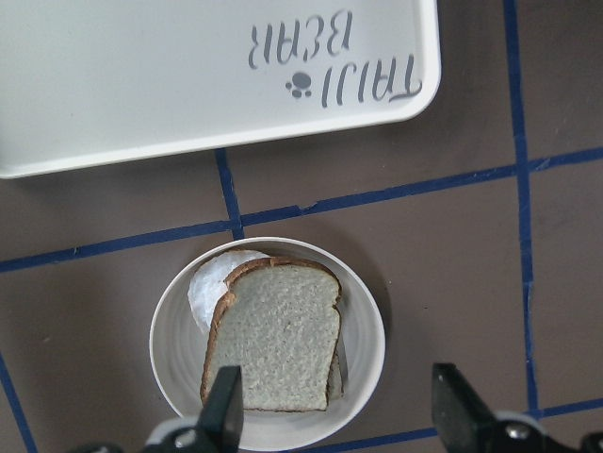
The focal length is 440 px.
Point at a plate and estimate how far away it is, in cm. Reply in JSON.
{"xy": [176, 342], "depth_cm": 38.4}
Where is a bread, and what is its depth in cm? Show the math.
Position in the image: (277, 320)
Opposite edges: (212, 323), (335, 344)
Apparent size = √((335 - 212)² + (344 - 323)²) = 125 px
Actual size ≈ 10.3 cm
Distance from the camera = focal length × actual size / apparent size = 440 × 10.3 / 125 = 36.3 cm
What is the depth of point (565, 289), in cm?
39.1
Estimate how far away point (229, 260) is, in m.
0.35
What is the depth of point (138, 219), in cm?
36.8
